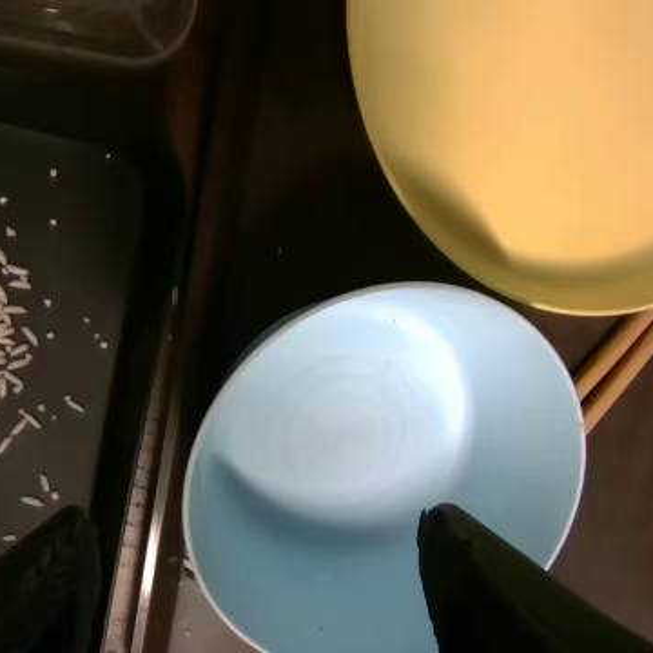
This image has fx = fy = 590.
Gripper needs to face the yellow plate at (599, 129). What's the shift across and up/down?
4.7 inches to the right, 1.8 inches up
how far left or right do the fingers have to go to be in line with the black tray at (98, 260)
1.9 inches to the left
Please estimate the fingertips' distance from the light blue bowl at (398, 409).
4.9 inches
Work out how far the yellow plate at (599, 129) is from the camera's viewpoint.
8.0 inches
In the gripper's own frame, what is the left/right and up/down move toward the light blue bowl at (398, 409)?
2.0 inches to the right, 1.8 inches down
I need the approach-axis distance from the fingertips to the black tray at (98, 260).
4.0 inches
